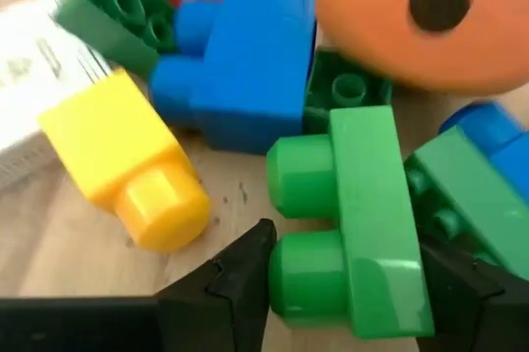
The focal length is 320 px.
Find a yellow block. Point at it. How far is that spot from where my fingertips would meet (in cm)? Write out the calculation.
Where the fingertips would meet: at (330, 230), depth ≈ 10.9 cm
Yellow block: at (124, 158), depth ≈ 9.8 cm
Forward = object depth - fingertip depth = 9.8 - 10.9 = -1.1 cm
Right of the fingertips ≈ -6.5 cm
Down from the fingertips ≈ -2.4 cm
Straight-line distance = √(forward² + right² + down²) = √((-1.1)² + (-6.5)² + (-2.4)²) = 7.0 cm
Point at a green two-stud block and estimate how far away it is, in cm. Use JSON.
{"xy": [122, 26], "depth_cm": 11.7}
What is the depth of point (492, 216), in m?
0.089
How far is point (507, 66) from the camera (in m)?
0.095
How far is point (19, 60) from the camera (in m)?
0.125
